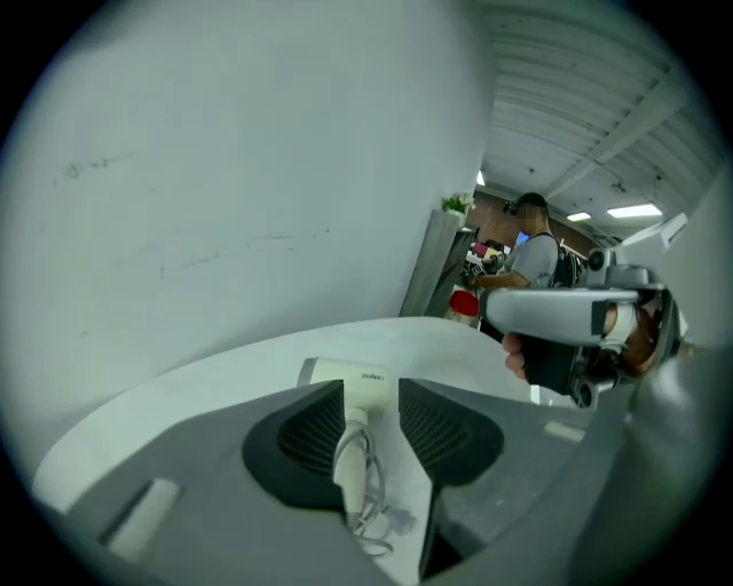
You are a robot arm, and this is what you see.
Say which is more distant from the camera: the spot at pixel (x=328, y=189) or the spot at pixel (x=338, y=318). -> The spot at pixel (x=338, y=318).
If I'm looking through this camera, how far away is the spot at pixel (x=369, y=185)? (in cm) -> About 36.4 cm.
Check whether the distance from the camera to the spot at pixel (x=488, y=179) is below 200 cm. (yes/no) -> No.
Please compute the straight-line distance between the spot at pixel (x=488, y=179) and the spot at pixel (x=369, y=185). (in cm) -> About 476.1 cm.
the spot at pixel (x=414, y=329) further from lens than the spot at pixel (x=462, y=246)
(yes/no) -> No.
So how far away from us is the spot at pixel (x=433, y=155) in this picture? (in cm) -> About 50.3 cm.
